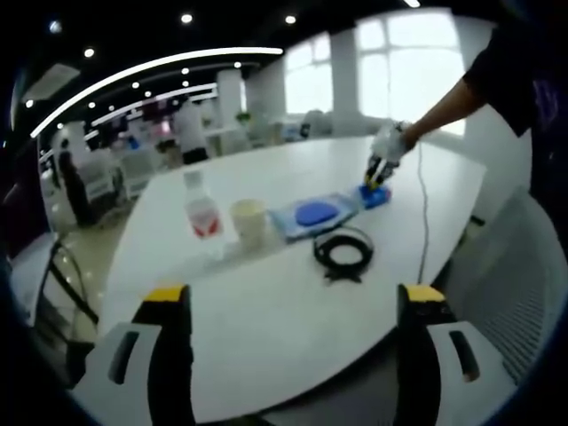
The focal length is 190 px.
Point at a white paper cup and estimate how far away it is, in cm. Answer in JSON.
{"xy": [247, 212], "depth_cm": 34.4}
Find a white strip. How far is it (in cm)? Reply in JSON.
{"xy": [277, 52], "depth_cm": 379.4}
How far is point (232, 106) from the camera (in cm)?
496.0
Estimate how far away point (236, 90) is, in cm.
486.1
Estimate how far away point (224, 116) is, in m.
4.94
